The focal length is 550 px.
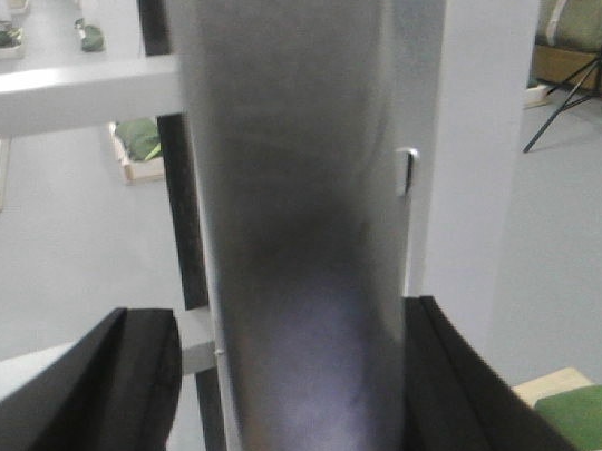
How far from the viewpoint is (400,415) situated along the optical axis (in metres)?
0.087

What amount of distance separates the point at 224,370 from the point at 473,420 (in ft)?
0.130

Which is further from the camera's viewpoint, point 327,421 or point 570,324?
point 570,324

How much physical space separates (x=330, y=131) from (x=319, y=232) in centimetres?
1.4

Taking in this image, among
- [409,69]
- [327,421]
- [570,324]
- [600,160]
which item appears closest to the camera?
[327,421]

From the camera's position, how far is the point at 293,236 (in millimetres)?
78

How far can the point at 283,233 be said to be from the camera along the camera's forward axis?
7.8cm

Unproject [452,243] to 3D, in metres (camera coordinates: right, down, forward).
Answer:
(0.073, 0.008, 0.274)

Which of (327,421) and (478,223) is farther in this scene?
(478,223)

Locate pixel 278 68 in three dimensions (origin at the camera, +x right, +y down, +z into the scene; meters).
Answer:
(-0.003, -0.020, 0.070)

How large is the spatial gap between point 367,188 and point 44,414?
5.4 cm

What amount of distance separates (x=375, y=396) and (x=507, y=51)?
20.5 centimetres

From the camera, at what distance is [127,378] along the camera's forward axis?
0.090 metres

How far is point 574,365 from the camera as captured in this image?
141.8 centimetres

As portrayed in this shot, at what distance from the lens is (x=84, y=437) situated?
7.9cm

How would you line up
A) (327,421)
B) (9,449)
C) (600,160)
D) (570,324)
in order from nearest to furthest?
(9,449)
(327,421)
(570,324)
(600,160)

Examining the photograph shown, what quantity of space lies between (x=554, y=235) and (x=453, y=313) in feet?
5.924

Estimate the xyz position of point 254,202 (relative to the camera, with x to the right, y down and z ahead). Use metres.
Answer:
(-0.006, -0.003, 0.076)

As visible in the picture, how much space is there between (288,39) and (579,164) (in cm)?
262.1

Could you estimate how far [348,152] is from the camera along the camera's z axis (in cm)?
7.6

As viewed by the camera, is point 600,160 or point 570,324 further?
point 600,160

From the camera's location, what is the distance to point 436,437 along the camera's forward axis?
0.254ft

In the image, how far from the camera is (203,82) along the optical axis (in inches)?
2.82
